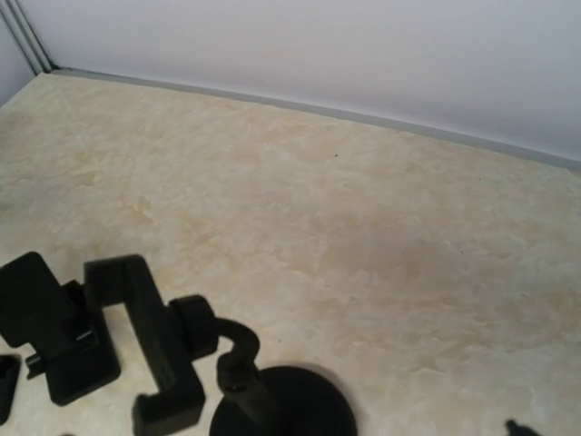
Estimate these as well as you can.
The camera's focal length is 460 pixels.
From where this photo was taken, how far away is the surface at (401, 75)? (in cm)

51.2 cm

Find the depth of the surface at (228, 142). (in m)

0.562 m

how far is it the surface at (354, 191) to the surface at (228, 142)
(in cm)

17.7 cm

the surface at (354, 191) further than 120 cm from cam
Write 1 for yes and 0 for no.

0

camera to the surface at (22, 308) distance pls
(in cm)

34.3 cm

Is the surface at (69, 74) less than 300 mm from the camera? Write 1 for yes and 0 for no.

0

